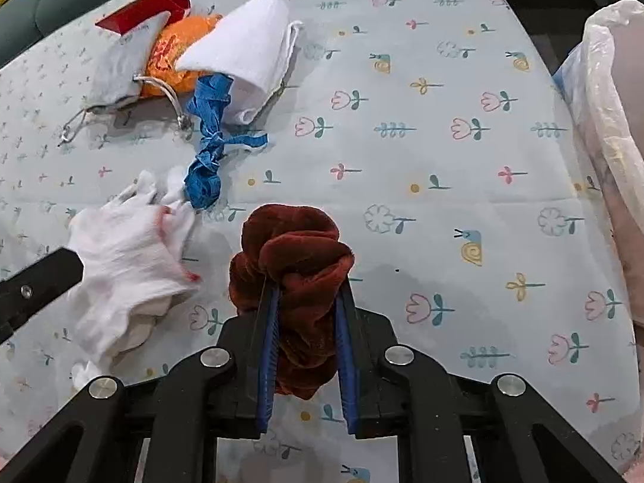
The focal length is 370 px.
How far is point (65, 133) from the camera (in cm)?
31.0
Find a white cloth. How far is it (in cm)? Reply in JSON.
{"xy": [250, 45], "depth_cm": 23.3}
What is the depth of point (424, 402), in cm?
6.0
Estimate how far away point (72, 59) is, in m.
0.378
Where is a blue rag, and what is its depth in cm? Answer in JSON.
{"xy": [210, 98], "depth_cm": 22.8}
